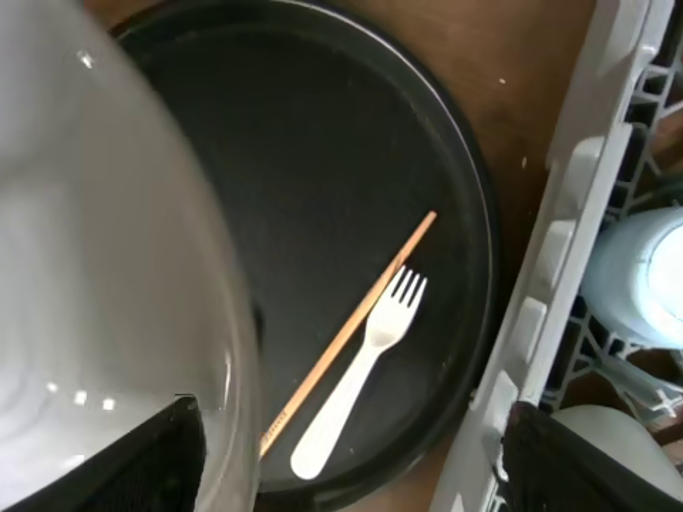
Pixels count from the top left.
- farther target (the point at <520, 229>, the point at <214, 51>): The point at <214, 51>
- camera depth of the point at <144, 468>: 7.0 cm
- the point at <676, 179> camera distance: 23.9 cm
